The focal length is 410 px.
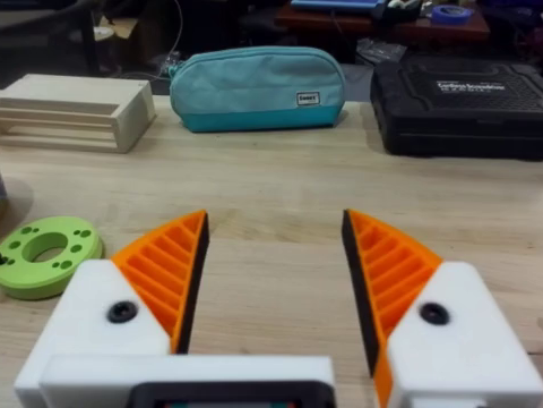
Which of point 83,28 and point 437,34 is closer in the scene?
point 83,28

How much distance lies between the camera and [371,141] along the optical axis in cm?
54.7

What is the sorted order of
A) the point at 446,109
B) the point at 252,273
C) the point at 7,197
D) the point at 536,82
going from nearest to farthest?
1. the point at 252,273
2. the point at 7,197
3. the point at 446,109
4. the point at 536,82

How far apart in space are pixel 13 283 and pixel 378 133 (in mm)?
452

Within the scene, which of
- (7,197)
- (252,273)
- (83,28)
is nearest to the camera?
(252,273)

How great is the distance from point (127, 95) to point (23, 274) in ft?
0.908

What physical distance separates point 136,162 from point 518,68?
0.535 m

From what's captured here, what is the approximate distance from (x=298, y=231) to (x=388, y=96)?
228 mm

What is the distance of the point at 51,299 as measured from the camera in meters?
0.351

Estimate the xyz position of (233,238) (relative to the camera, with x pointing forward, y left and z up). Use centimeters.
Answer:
(40.8, 3.7, -3.4)

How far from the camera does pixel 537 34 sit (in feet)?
7.129

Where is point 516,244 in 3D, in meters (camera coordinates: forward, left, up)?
(0.403, -0.238, -0.039)

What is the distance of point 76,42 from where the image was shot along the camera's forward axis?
3.794 ft

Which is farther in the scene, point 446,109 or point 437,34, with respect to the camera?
point 437,34

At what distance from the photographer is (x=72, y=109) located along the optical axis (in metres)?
0.531

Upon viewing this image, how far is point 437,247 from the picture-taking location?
0.399m

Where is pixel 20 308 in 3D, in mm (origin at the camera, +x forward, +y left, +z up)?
(343, 208, -87)

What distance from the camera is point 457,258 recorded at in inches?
15.30

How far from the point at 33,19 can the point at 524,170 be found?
115.1cm

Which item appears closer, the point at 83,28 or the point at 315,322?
the point at 315,322

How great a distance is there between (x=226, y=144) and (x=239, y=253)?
0.195 meters

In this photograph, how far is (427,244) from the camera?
40.2cm

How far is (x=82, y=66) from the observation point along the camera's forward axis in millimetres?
1198
